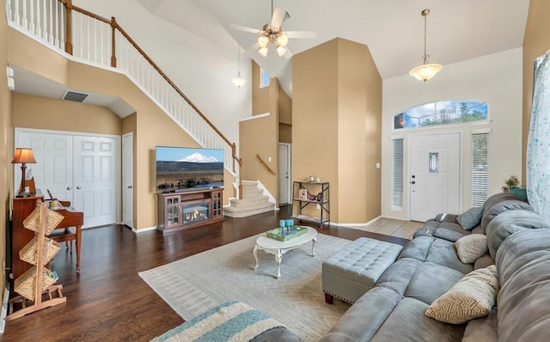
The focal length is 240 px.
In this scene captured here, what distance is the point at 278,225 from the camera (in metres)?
5.38

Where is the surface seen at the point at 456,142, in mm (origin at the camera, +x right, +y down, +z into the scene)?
(3818, -605, 4957)

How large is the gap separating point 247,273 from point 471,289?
2.24 meters

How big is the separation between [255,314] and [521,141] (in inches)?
219

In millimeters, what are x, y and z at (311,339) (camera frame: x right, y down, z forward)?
(285, 1319, 1843)

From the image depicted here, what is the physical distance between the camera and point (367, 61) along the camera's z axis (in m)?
5.12

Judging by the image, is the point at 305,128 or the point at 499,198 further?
the point at 305,128

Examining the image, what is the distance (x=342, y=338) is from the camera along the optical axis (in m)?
1.17

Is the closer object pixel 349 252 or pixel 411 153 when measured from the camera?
pixel 349 252

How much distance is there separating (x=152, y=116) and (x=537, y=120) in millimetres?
5745

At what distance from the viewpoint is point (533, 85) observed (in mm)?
3172

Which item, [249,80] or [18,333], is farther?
[249,80]

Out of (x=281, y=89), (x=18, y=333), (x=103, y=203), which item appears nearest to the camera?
(x=18, y=333)

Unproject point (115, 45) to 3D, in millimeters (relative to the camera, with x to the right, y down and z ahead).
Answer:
(-3267, -2562, 4836)

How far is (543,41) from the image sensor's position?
2877mm

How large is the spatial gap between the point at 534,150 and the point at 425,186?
3.05m

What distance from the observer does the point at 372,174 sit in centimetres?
548

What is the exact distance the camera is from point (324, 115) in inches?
205

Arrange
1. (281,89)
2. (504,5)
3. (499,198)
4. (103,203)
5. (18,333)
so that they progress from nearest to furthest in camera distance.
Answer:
(18,333) < (499,198) < (504,5) < (103,203) < (281,89)

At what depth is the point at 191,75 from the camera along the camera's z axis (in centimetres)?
703

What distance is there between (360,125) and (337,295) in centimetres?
380

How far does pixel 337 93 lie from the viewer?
4.98 meters

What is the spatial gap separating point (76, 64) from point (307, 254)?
4.81 meters
